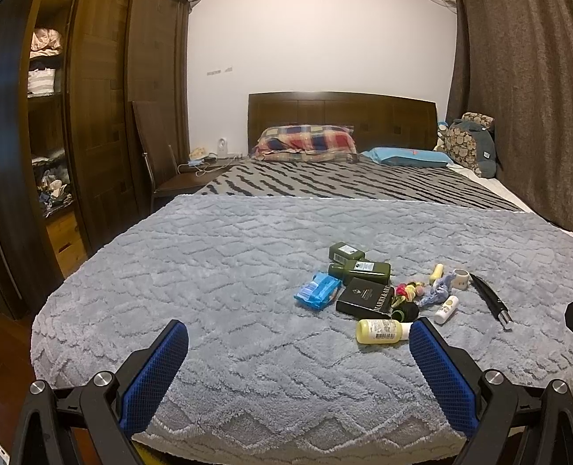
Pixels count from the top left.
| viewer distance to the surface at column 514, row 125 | 1023 mm. |
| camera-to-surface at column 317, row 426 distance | 241 mm. |
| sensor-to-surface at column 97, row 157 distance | 1141 mm. |
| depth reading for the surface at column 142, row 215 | 1551 mm. |
